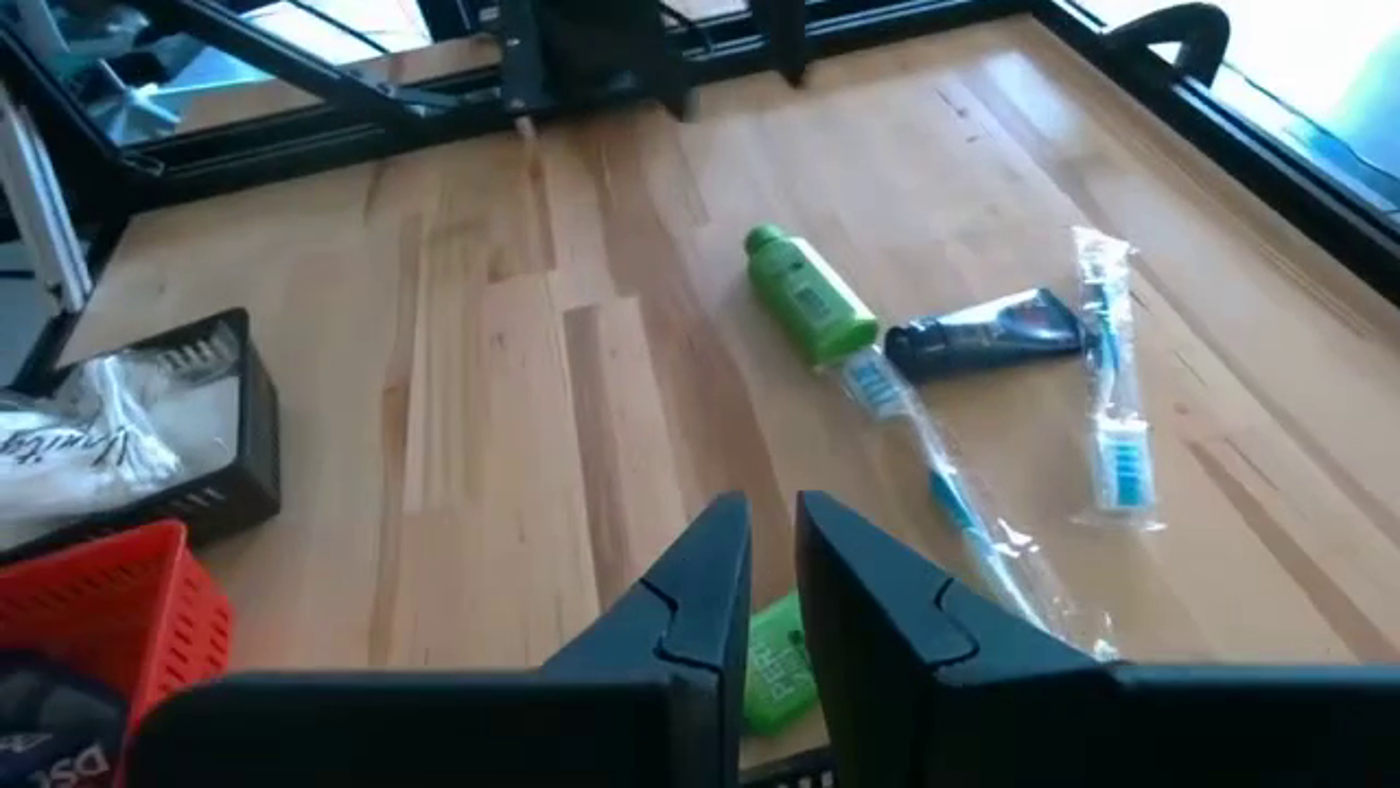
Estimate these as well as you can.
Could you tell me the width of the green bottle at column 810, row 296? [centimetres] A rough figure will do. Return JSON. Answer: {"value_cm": 4}
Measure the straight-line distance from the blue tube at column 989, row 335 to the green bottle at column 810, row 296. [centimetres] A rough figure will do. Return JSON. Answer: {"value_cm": 9}
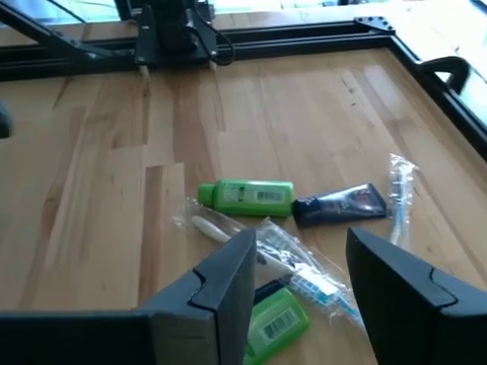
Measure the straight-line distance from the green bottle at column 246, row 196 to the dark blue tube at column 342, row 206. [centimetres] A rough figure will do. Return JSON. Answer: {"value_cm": 10}
